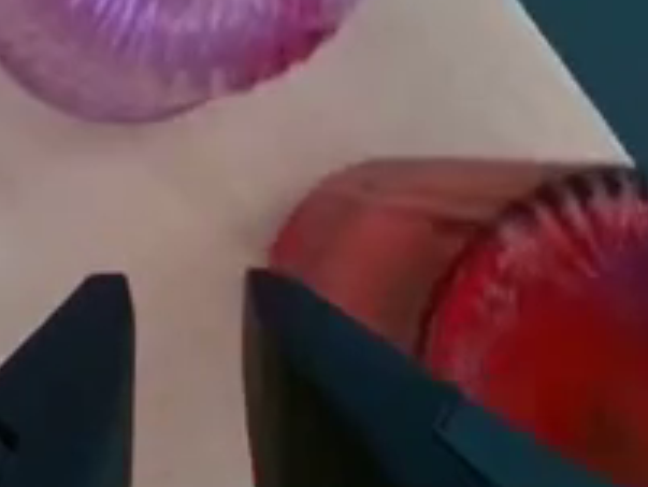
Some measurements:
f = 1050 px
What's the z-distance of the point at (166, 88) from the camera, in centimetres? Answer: Roughly 15.5 cm from the viewpoint.
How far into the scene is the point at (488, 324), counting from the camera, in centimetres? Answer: Its depth is about 14.6 cm.
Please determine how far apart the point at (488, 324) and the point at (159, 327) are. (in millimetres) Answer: I'd say 98 mm.
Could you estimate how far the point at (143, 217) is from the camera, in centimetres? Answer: Depth: 22.2 cm.
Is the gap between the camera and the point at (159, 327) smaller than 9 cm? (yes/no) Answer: no
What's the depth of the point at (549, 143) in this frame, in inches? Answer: Roughly 9.8 in from the viewpoint.
